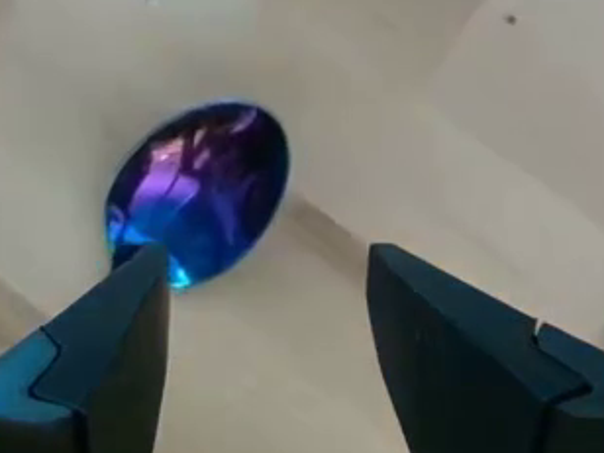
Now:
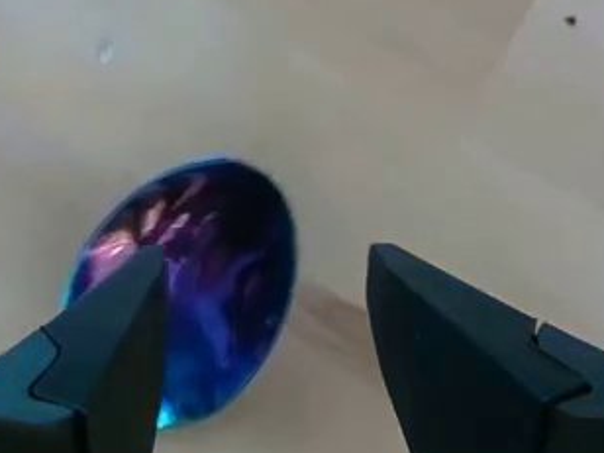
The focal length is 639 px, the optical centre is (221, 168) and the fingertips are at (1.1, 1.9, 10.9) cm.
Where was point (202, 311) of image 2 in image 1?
[219, 206]
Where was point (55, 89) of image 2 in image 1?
[110, 26]
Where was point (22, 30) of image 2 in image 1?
out of view
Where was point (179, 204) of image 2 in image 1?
[205, 136]
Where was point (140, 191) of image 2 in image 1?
[175, 119]
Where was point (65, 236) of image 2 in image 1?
[110, 143]
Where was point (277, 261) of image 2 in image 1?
[275, 178]
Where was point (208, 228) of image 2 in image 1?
[227, 150]
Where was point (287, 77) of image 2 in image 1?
[292, 38]
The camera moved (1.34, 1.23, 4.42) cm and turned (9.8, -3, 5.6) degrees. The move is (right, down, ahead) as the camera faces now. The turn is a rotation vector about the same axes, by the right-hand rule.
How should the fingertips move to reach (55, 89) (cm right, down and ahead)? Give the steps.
In image 1: (110, 26)
Lens distortion: small
Without the rotation = (110, 26) rotated by (-9.8, 3, -5.6) degrees = (139, 148)
Parallax in x = 139 - 55 = 84 px
Pixels from centre = 139 - 221 = -82 px
Depth = (focal length * move right - pixels from centre * move ahead) / parallax = (639 * 1.34 - (-82) * 4.42) / 84 = (856.26 - (-362.44)) / 84 = 1218.7 / 84 = 14.5 cm
Right of the camera = (x - centre x) * depth / focal length = (55 - 221) * 14.5 / 639 = -3.8 cm
Down from the camera = (y - centre y) * depth / focal length = (89 - 168) * 14.5 / 639 = -1.8 cm
Offset = (right, down, depth) - fingertips = (-3.8, -1.8, 14.5) - (1.1, 1.9, 10.9) = (-4.9, -3.7, 3.6) cm
Between the fingers? no
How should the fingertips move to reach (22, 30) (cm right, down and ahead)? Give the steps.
In image 1: out of view, so can't triangulate
Depth by eye: about 14.9 cm
Right of the camera = (x - centre x) * depth / focal length = (22 - 221) * 14.9 / 639 = -4.6 cm
Down from the camera = (y - centre y) * depth / focal length = (30 - 168) * 14.9 / 639 = -3.2 cm
Offset = (right, down, depth) - fingertips = (-4.6, -3.2, 14.9) - (1.1, 1.9, 10.9) = (-5.7, -5.1, 4.0) cm
Between the fingers? no
